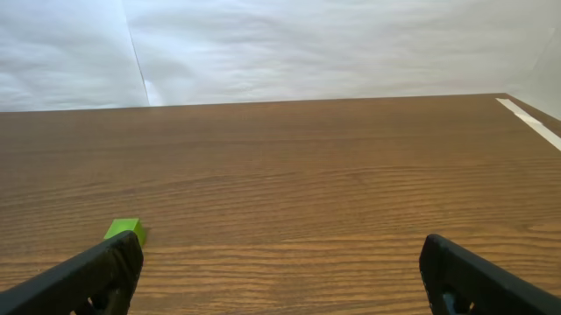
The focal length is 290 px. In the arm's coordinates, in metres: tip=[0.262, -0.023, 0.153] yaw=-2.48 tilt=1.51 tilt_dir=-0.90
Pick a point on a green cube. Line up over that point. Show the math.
Green cube: at (124, 224)
Spot straight below the gripper: below the image
Gap right in the image ≈ -0.173 m
Gap up in the image ≈ 0.151 m
Image right, in the arm's axes = (cos(yaw), sin(yaw)) = (cos(-2.48), sin(-2.48)) = (-0.789, -0.614)
Image up, in the arm's axes = (-sin(yaw), cos(yaw)) = (0.614, -0.789)
Move = gap right × image right + gap up × image up = -0.173 × (-0.789, -0.614) + 0.151 × (0.614, -0.789) = (0.229, -0.013) m
Target = tip + move = (0.262, -0.023) + (0.229, -0.013) = (0.491, -0.036) m
Distance to move = √(0.229² + (-0.013)²) = 0.229 m
Lined up before moving (within 0.02 m)? 0.229 ≥ 0.02, so no
